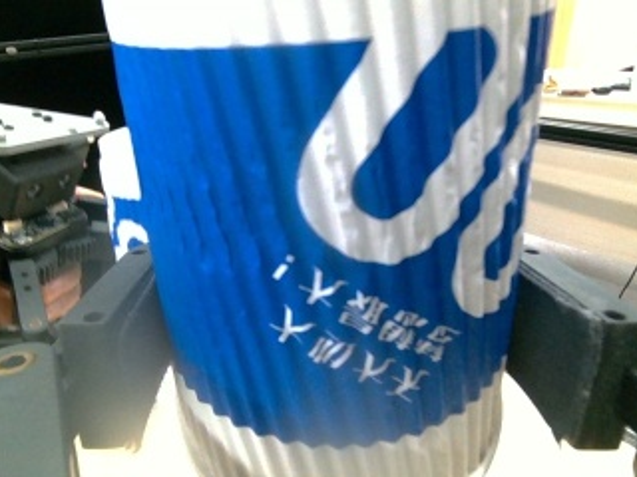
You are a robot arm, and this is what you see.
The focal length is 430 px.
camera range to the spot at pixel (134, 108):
0.05 m.
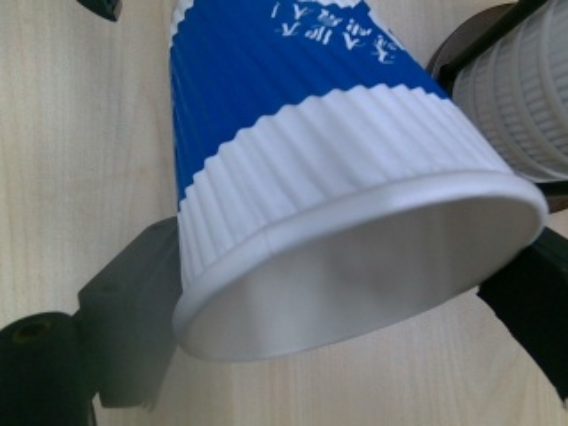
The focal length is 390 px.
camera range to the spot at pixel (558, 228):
0.19 m.
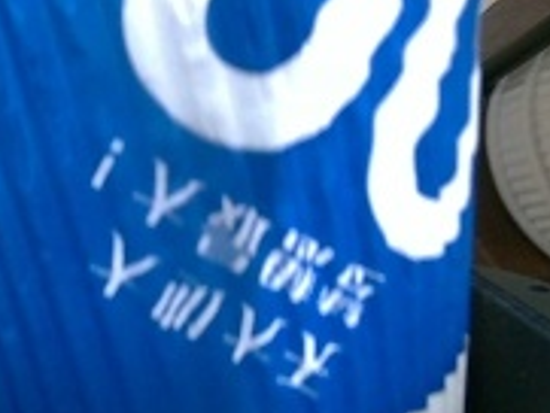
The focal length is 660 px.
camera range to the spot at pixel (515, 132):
0.18 m.
